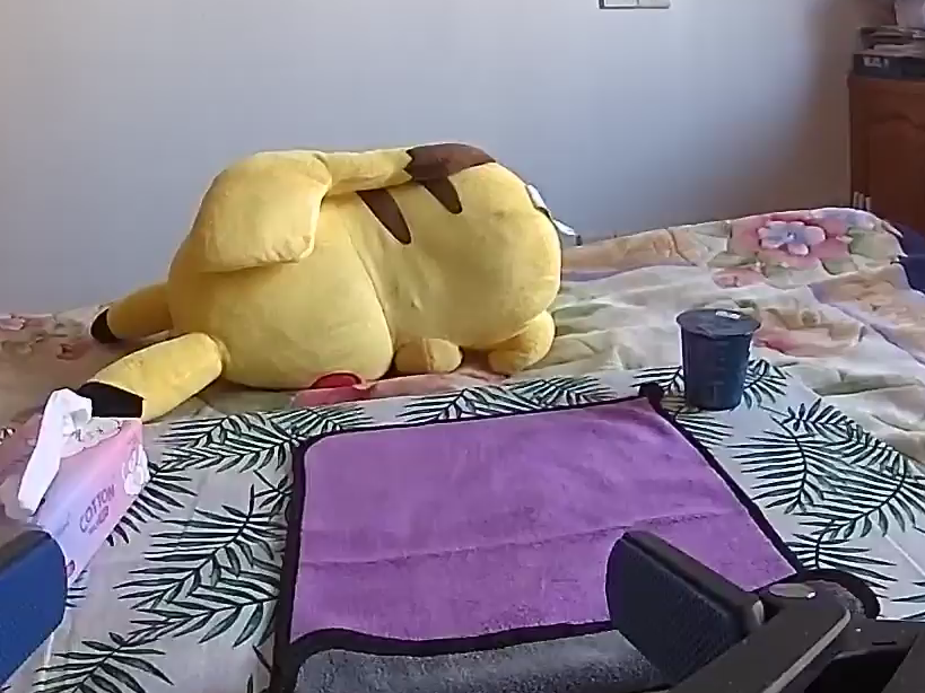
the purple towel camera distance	50 cm.
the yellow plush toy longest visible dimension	37 cm.
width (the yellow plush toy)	21 cm.
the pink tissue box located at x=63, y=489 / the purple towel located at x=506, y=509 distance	27 cm.
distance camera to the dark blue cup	60 cm.
